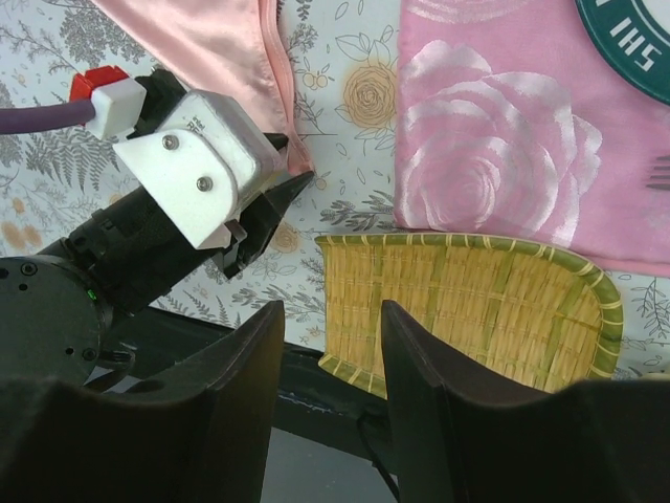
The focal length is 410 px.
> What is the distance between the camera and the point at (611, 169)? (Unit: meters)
0.241 m
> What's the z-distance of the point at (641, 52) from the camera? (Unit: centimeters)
20.9 cm
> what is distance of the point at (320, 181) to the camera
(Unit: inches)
12.9 in
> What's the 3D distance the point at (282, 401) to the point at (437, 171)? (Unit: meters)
0.314 m
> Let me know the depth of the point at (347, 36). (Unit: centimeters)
27.4 cm
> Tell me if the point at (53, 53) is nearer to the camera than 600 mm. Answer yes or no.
yes
